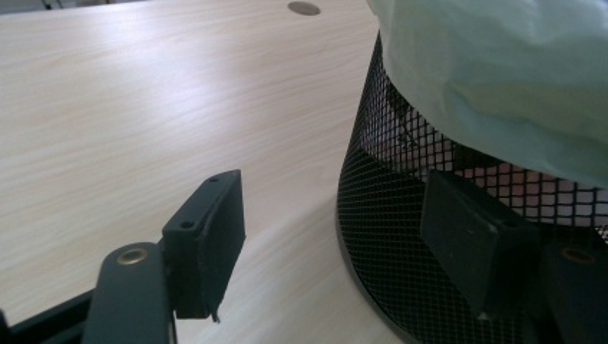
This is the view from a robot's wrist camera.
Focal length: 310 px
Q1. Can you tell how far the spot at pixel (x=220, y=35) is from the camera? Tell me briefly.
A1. Its depth is about 36.7 cm.

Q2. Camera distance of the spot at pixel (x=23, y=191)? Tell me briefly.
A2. The depth is 19.5 cm.

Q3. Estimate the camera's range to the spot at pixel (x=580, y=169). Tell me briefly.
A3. It's roughly 7.5 cm from the lens.

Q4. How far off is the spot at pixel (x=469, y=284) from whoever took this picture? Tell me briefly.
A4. 7.7 cm.

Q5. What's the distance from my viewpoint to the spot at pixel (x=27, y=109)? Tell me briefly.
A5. It's roughly 24.1 cm from the lens.

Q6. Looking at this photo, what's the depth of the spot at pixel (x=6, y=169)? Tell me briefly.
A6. I'd estimate 20.4 cm.

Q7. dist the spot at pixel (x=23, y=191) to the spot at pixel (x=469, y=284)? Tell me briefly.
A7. That's roughly 24.9 cm.

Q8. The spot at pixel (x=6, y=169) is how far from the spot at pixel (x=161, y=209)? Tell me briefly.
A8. Best guess: 10.6 cm.

